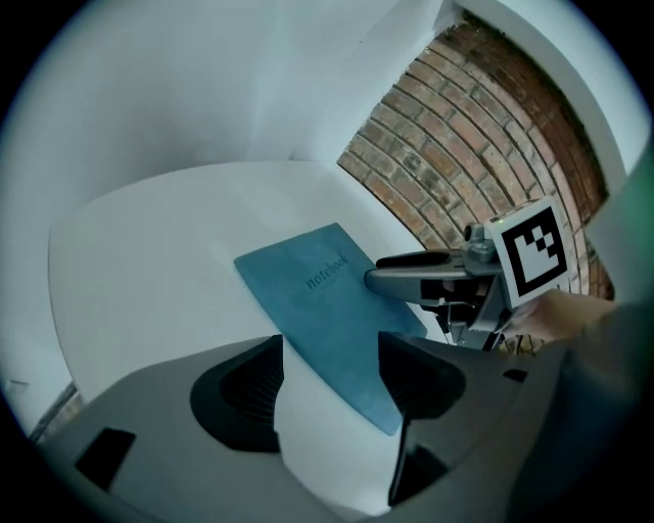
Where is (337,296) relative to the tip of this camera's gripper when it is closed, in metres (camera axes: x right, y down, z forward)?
(0.000, -0.016, 0.045)

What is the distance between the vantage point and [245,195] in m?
0.175

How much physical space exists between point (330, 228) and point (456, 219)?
406 mm

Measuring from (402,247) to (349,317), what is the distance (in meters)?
0.258

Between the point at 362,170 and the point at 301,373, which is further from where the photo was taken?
the point at 362,170

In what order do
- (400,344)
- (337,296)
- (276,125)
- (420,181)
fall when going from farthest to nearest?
(420,181) → (276,125) → (337,296) → (400,344)

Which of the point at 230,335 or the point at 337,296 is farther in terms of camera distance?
the point at 337,296

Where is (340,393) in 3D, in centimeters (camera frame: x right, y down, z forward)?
(0.9, 11.2, 10.5)

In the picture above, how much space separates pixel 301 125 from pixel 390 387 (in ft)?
1.344

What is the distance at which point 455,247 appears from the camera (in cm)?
40.5

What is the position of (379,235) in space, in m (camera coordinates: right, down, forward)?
(0.103, -0.050, 0.309)

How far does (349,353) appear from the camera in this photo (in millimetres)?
128

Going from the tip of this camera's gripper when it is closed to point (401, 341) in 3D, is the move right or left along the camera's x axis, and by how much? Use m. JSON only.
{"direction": "right", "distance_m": 0.028}

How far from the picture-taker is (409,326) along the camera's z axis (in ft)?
0.544

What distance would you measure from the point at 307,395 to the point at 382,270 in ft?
0.452

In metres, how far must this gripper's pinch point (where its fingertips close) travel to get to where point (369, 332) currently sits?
0.059

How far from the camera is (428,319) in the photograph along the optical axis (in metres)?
0.238

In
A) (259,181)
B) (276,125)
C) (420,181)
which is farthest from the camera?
(420,181)

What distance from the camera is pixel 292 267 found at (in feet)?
0.492

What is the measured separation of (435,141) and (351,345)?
19.97 inches

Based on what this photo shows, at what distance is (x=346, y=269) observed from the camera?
0.184m

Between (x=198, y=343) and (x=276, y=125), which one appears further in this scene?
(x=276, y=125)

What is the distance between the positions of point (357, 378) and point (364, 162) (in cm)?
51.3

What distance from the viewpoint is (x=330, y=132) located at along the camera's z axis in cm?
32.5

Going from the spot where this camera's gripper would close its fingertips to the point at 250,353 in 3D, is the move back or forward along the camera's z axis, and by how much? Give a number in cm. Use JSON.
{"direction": "back", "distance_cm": 5.3}

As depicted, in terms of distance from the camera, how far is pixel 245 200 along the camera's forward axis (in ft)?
0.561

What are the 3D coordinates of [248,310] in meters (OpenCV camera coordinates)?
(-0.064, 0.040, 0.111)
